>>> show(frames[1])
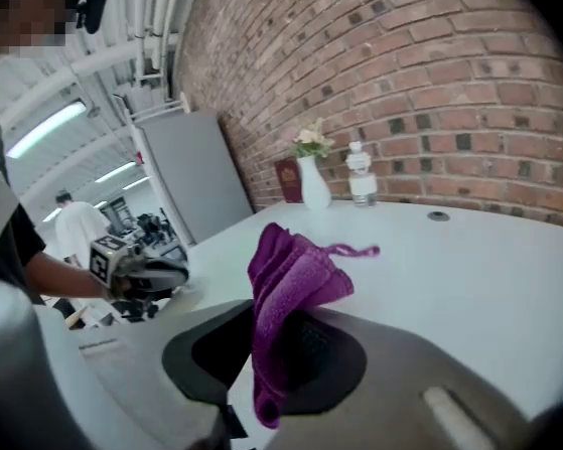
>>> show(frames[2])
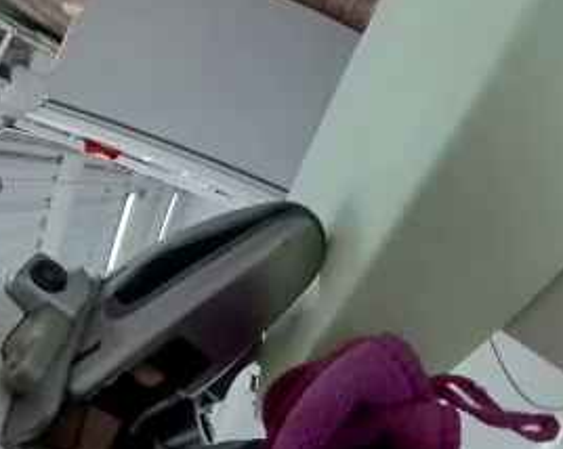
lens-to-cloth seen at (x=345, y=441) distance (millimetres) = 75
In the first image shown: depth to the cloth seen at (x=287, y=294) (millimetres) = 78
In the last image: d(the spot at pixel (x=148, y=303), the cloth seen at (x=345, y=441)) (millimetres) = 82
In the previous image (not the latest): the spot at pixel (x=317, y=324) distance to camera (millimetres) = 65
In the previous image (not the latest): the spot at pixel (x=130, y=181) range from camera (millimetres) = 3282
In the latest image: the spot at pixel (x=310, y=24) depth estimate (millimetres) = 831
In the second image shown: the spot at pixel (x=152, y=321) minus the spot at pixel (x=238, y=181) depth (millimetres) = -739
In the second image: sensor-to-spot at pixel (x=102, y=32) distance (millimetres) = 778
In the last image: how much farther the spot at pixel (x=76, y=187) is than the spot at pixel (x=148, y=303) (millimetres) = 3204
